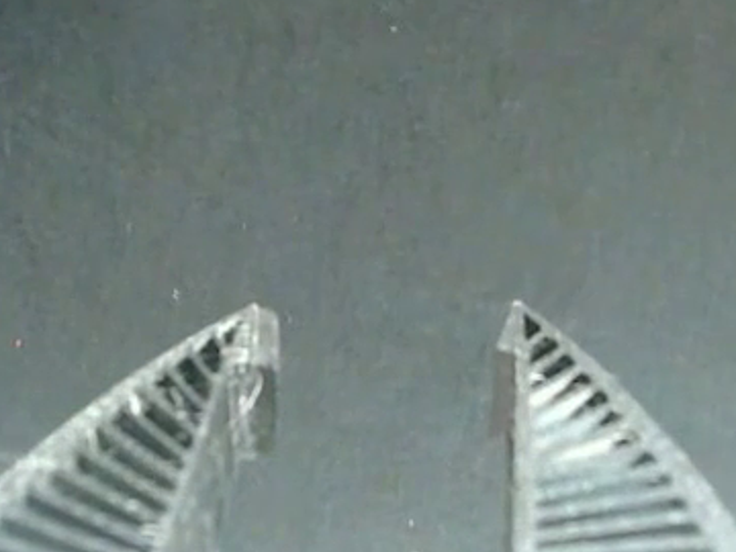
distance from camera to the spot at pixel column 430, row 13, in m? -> 0.310 m from the camera.
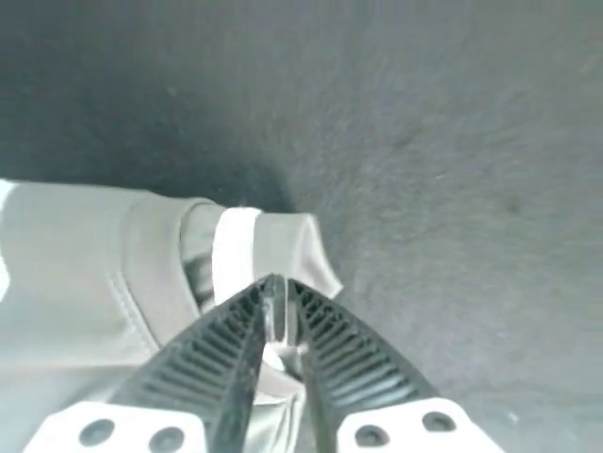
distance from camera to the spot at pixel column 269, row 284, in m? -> 0.126 m from the camera.
